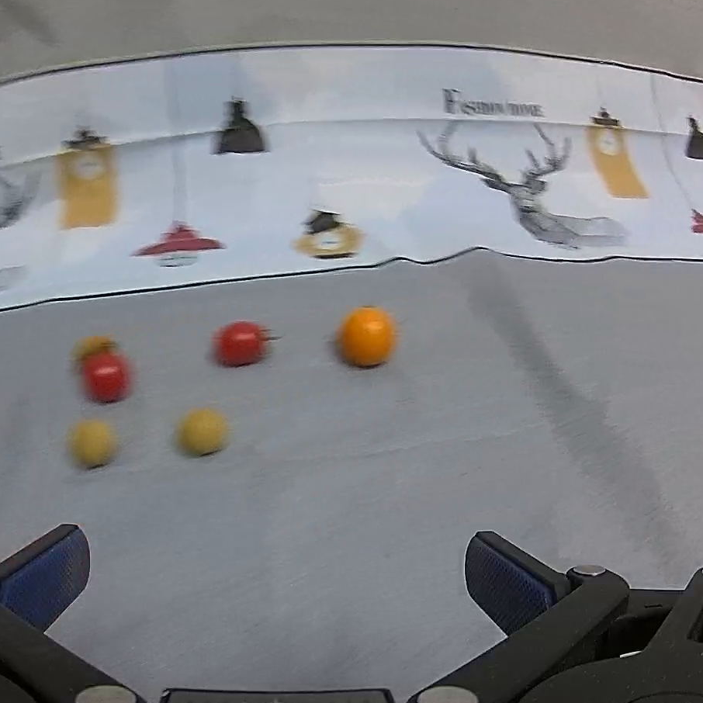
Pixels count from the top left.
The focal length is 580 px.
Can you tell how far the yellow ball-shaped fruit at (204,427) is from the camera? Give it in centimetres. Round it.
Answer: 32
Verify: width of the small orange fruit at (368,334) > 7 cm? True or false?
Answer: False
